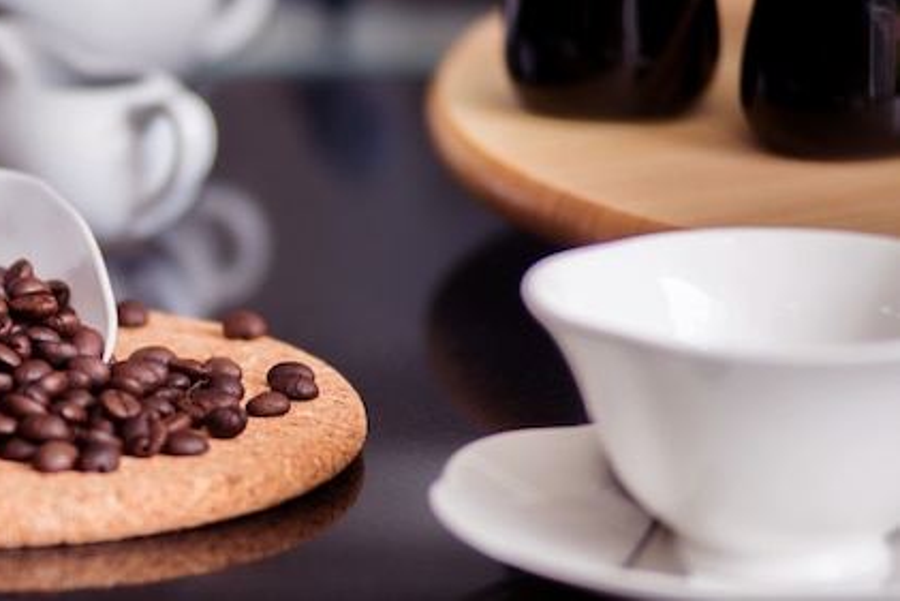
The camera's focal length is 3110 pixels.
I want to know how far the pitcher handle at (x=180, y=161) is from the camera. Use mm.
Approx. 920 mm

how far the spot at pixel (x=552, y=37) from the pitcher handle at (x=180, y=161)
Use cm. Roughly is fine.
Approx. 12 cm

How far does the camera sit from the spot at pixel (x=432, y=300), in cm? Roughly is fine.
Approx. 87 cm

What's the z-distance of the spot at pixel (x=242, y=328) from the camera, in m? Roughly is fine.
Approx. 0.81 m

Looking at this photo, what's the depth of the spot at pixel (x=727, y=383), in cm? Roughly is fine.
Approx. 62 cm

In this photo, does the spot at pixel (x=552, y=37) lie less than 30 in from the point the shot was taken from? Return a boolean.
False

